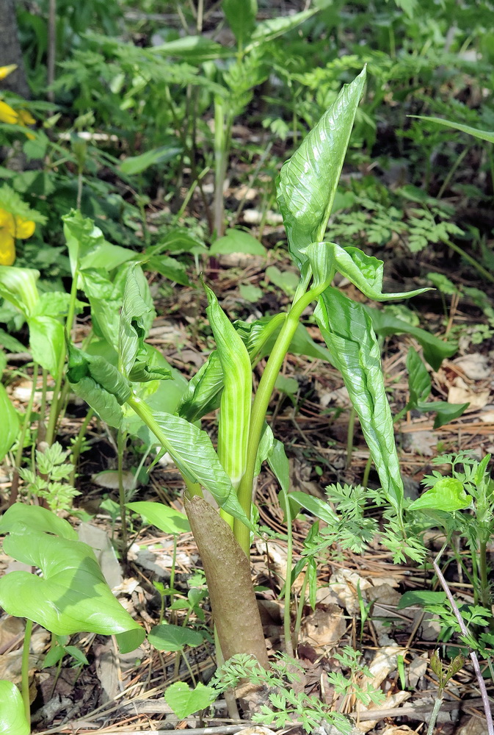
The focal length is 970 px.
I'd like the distance from the camera to the rounded green leaf located at (161,517). Roughly is fine. Answer: 620 mm
Looking at this photo, is the glossy green leaf located at (362,382) or the dry fallen leaf located at (324,626) farther from where the picture was taken? Answer: the dry fallen leaf
Would you say the spot at pixel (91,365) sits under 400 mm away from the camera? Answer: no
Where along the depth axis is the brown sheath at base, counting from the camera? Roughly is fine. Answer: 557 mm
Checking: how far is the green plant stem located at (262,411) from the glossy green leaf located at (362,382)? Roughly is fine. Answer: 64 mm
